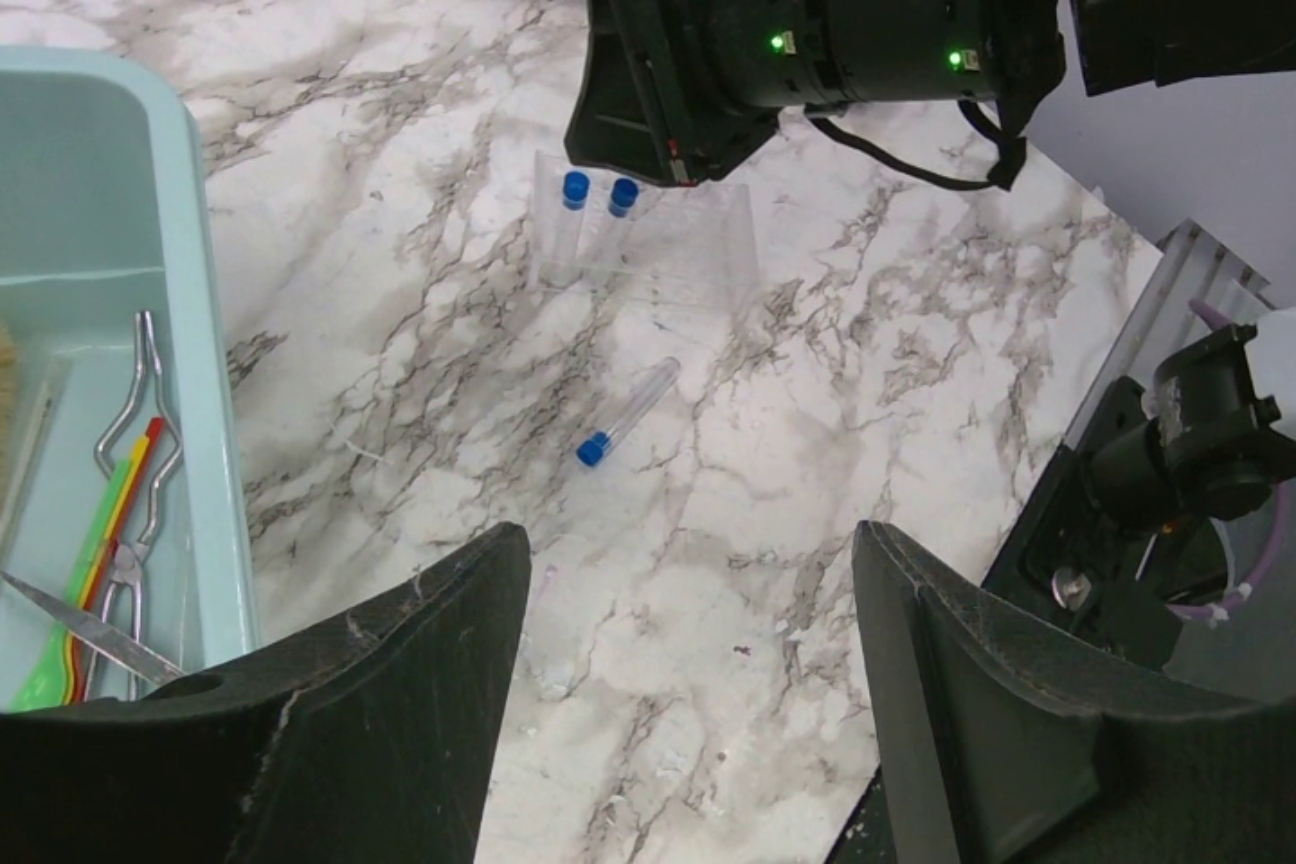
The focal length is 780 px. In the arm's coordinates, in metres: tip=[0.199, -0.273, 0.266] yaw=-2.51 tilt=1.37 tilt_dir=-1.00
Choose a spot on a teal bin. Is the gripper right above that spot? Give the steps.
Teal bin: pixel (215, 452)
Spot straight below the gripper: (550, 724)
Gap right in the image ≈ -0.119 m
Gap up in the image ≈ 0.050 m
Image right, in the arm's axes = (cos(yaw), sin(yaw)) = (cos(-2.51), sin(-2.51)) = (-0.807, -0.590)
Image up, in the arm's axes = (-sin(yaw), cos(yaw)) = (0.590, -0.807)
Move = gap right * image right + gap up * image up = -0.119 * (-0.807, -0.590) + 0.050 * (0.590, -0.807) = (0.126, 0.030) m
Target = tip + move = (0.199, -0.273) + (0.126, 0.030) = (0.325, -0.243) m
Length of the move = sqrt(0.126^2 + 0.030^2) = 0.130 m
Lined up (within 0.02 m)? 0.130 >= 0.02, so no
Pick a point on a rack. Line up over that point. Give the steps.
Rack: pixel (674, 243)
Spot straight below the gripper: (550, 724)
Gap right in the image ≈ 0.046 m
Gap up in the image ≈ 0.291 m
Image right, in the arm's axes = (cos(yaw), sin(yaw)) = (cos(-2.51), sin(-2.51)) = (-0.807, -0.590)
Image up, in the arm's axes = (-sin(yaw), cos(yaw)) = (0.590, -0.807)
Move = gap right * image right + gap up * image up = 0.046 * (-0.807, -0.590) + 0.291 * (0.590, -0.807) = (0.135, -0.262) m
Target = tip + move = (0.199, -0.273) + (0.135, -0.262) = (0.334, -0.535) m
Length of the move = sqrt(0.135^2 + (-0.262)^2) = 0.295 m
Lined up before moving (within 0.02 m)? 0.295 >= 0.02, so no
